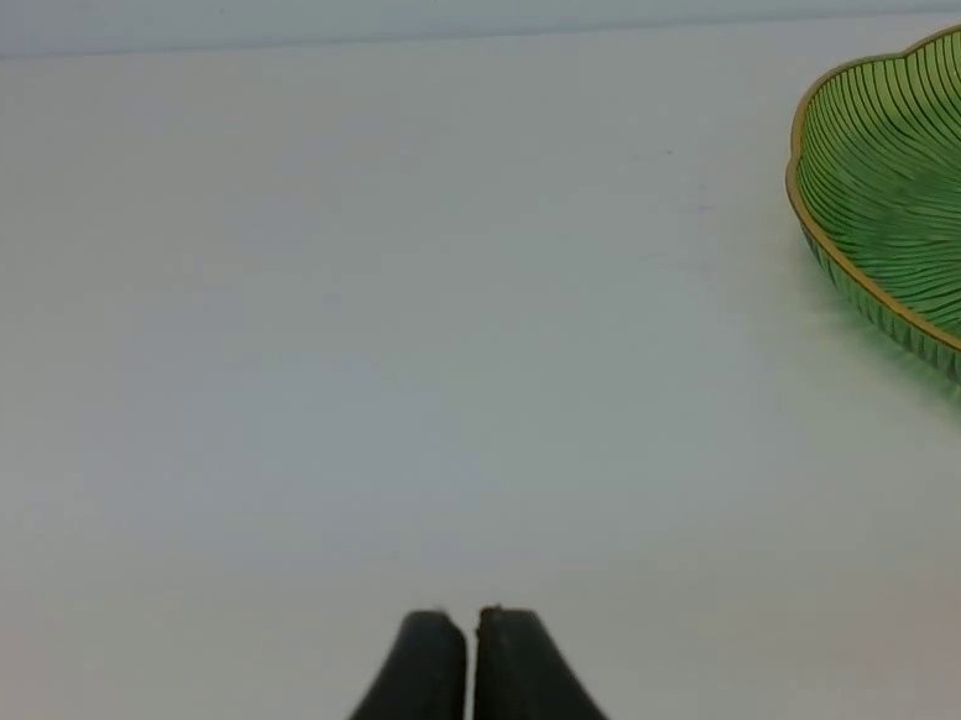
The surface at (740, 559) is zero centimetres above the work surface.
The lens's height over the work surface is twenty-three centimetres.
